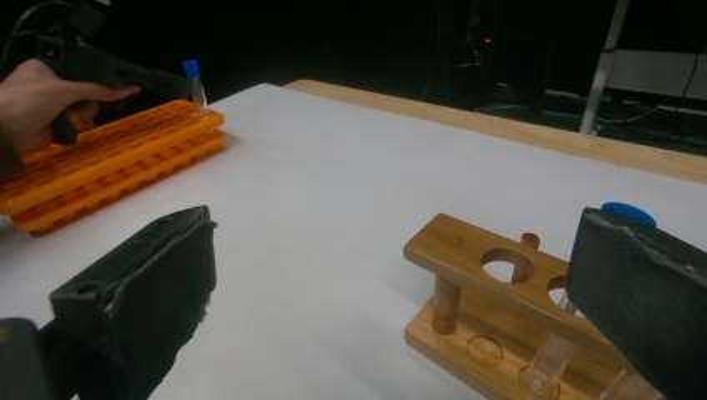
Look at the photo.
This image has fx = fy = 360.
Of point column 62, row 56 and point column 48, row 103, point column 48, row 103 is lower.
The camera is 21 cm above the table.
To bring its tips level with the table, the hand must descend 14 cm.
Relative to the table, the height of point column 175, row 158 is 2 cm.
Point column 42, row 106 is 11 cm above the table.
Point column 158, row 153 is 3 cm above the table.
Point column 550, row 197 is 0 cm above the table.
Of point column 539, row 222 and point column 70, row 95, point column 539, row 222 is lower.
